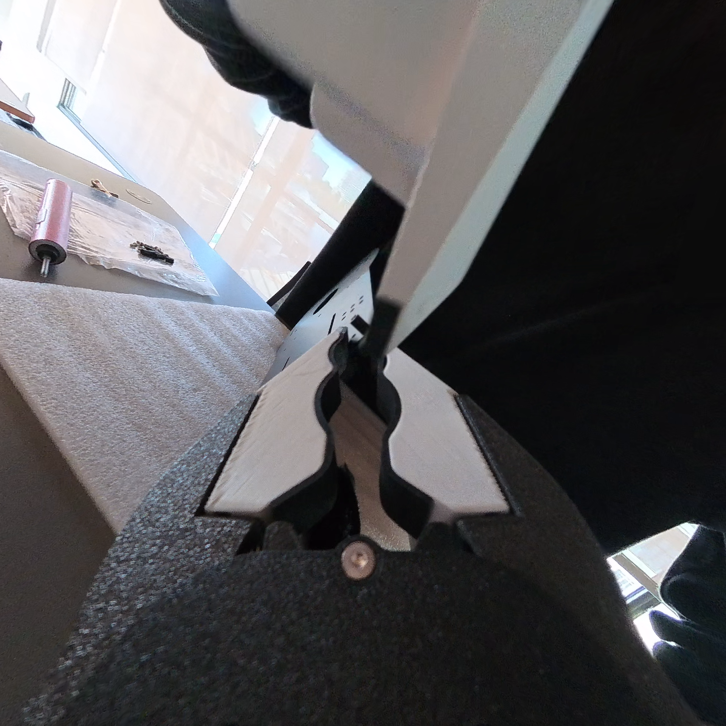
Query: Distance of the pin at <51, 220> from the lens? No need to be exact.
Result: Approximately 25 centimeters.
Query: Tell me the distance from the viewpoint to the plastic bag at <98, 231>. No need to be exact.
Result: 32 centimeters.
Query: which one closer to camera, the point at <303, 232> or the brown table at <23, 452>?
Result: The brown table at <23, 452> is closest.
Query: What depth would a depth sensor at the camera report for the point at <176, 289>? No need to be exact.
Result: The depth is 33 centimeters.
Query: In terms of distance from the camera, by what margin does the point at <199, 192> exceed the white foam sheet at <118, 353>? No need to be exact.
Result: The point at <199, 192> sits 233 centimeters further back.
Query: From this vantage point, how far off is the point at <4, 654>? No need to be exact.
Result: The depth is 9 centimeters.
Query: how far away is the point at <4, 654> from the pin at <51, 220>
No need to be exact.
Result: About 30 centimeters.
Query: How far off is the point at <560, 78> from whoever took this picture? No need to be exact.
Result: I'd estimate 4 centimeters.
